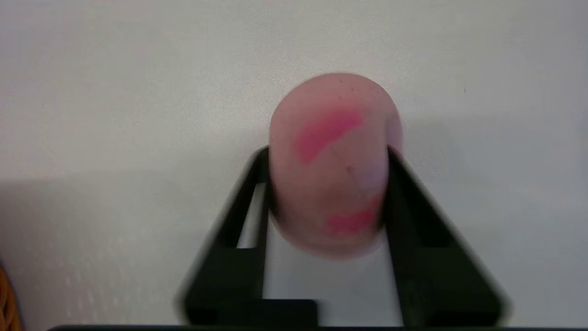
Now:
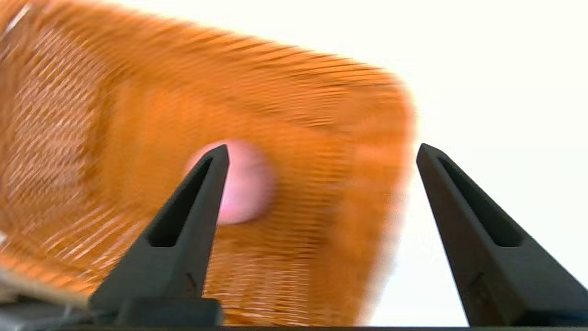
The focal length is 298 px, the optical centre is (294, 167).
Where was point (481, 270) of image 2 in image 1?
on the gripper
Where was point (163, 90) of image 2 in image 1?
out of view
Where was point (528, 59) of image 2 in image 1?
out of view
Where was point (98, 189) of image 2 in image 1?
out of view
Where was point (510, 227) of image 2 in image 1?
on the gripper
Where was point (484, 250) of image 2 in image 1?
on the gripper
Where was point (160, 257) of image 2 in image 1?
on the gripper
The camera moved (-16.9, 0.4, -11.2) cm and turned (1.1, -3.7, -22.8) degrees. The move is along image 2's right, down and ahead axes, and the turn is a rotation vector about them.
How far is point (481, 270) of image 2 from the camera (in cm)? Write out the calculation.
In image 1: it moves with the camera, so can't triangulate
Estimated depth ≈ 8.3 cm
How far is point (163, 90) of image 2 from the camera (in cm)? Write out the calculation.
In image 1: out of view, so can't triangulate
Estimated depth ≈ 28.5 cm
